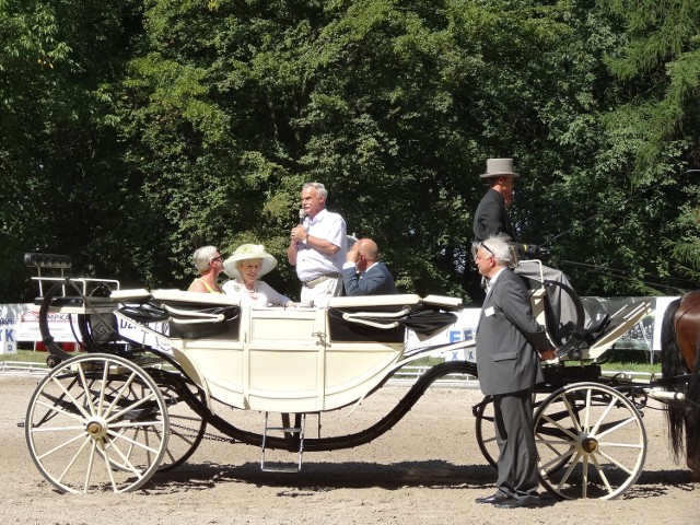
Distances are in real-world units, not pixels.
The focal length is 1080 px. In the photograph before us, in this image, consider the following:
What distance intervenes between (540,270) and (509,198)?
3.24ft

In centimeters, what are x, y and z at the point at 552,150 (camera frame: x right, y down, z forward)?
(589, -326, 3142)

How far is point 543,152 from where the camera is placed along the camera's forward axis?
3114 cm

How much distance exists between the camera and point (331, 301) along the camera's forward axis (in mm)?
7547

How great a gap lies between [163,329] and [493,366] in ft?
28.7

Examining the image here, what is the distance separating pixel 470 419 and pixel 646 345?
29.0 feet

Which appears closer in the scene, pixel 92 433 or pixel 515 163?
pixel 92 433

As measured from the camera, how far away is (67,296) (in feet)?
26.6

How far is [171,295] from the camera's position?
301 inches

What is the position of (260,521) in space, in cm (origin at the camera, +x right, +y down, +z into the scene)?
(-53, 154, 646)

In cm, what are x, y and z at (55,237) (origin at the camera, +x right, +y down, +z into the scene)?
(-832, -69, 3056)

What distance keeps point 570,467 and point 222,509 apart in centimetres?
239

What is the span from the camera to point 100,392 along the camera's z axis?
775 centimetres

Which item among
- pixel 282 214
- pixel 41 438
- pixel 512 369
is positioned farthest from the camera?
pixel 282 214

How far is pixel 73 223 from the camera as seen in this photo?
103 feet

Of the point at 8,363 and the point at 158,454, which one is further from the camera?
the point at 8,363

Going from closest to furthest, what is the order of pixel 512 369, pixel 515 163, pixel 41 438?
pixel 512 369
pixel 41 438
pixel 515 163

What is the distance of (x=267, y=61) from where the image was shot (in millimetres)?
26562

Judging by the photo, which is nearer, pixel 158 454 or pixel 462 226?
pixel 158 454

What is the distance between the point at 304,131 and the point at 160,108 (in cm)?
381

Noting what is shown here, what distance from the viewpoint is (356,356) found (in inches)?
298

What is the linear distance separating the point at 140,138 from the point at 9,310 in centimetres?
661

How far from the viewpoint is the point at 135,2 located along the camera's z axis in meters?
30.4
